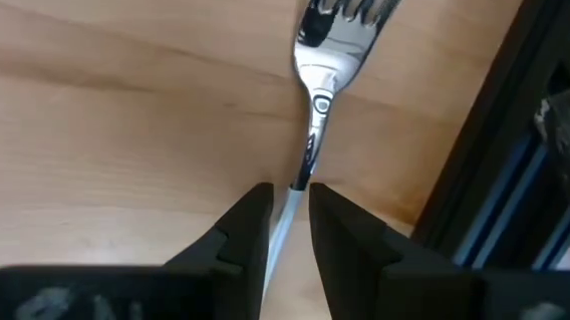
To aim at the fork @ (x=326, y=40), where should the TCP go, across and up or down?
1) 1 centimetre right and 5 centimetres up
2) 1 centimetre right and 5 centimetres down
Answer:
1
